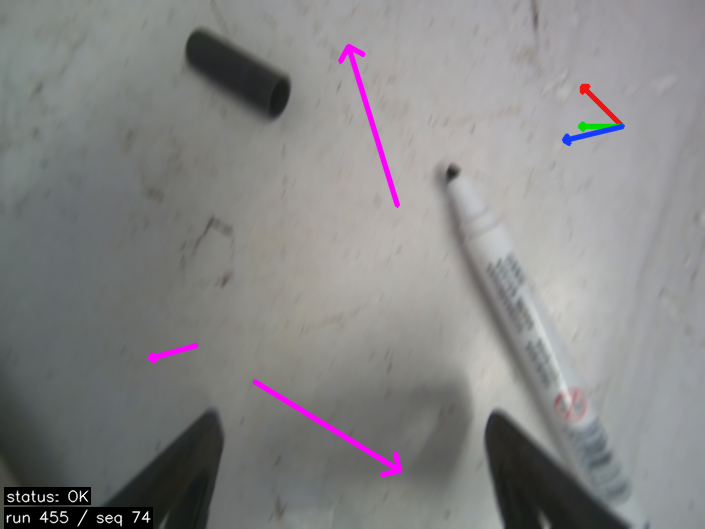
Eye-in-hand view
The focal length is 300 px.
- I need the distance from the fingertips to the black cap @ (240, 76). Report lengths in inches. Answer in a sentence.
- The Euclidean distance from the gripper fingertips to the black cap @ (240, 76) is 4.6 inches.
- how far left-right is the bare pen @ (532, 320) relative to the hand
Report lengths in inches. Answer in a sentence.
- Taken left-right from the claw, the bare pen @ (532, 320) is located 2.4 inches to the right.
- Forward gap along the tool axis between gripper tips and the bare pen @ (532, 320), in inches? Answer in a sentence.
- The axial distance from the jaws to the bare pen @ (532, 320) is 0.8 inches.
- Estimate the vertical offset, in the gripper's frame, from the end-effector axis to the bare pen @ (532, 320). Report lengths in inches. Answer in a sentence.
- In the end effector's frame, the bare pen @ (532, 320)'s up/down displacement from the approach line is 1.0 inches up.
